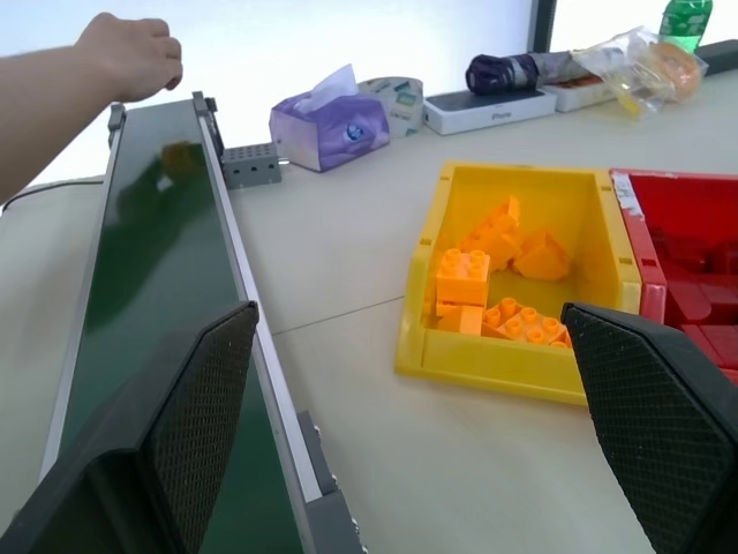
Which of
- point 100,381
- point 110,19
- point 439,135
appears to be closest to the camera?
point 100,381

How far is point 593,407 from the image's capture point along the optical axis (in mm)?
91

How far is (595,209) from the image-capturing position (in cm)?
30.4

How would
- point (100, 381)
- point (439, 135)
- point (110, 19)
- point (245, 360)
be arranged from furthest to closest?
point (439, 135)
point (110, 19)
point (100, 381)
point (245, 360)

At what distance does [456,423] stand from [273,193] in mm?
350

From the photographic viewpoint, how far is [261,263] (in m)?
0.399

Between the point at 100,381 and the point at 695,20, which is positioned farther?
the point at 695,20

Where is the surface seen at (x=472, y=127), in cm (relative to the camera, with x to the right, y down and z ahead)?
(14.0, -20.4, 61.7)

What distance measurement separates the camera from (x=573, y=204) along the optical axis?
0.336 m

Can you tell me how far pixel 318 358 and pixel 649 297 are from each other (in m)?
0.195

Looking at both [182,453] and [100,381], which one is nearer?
[182,453]

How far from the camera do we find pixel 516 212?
1.106ft

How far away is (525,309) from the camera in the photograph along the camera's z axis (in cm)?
28.9

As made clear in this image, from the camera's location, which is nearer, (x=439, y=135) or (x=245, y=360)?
(x=245, y=360)

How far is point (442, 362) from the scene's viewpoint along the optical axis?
0.255 meters

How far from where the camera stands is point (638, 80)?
0.628 metres

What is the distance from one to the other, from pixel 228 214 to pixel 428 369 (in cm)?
18.0

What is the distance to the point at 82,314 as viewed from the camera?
24.3 cm

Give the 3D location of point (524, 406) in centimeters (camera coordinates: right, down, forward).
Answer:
(8.8, 7.3, 25.7)

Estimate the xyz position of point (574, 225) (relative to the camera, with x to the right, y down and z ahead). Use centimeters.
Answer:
(15.4, -3.9, 34.0)

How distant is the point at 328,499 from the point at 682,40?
827mm

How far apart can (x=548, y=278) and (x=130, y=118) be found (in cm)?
50.3

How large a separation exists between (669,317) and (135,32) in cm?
50.1
